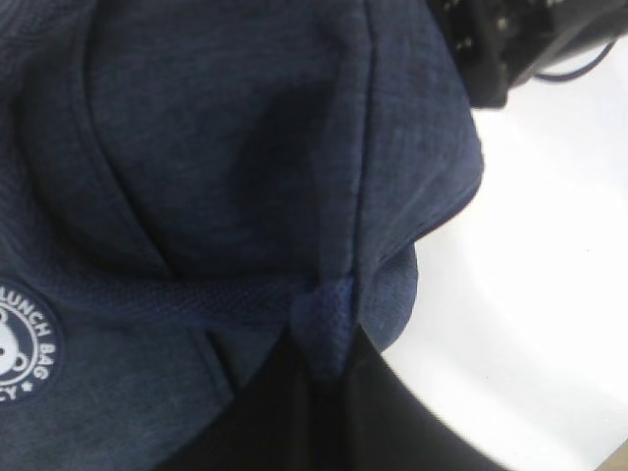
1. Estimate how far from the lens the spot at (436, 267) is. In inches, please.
roughly 14.0 inches
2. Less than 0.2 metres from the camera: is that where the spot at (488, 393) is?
no
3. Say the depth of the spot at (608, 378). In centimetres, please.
roughly 39.3 centimetres
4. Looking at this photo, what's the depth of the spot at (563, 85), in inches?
roughly 15.7 inches
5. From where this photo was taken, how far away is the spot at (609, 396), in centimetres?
roughly 39.1 centimetres
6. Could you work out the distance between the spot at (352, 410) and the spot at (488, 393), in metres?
roughly 0.325 metres
